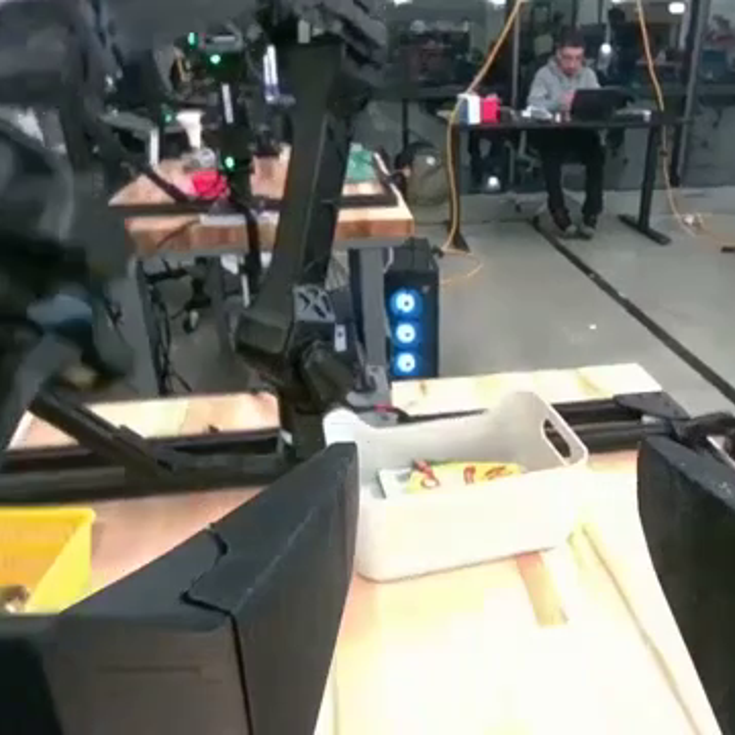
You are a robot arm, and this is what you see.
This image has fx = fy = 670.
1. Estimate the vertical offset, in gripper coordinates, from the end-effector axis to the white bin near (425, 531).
It's 22.8 centimetres down.
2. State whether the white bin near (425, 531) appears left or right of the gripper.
My answer: left.
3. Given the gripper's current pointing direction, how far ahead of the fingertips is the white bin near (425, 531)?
Close to 31.2 centimetres.
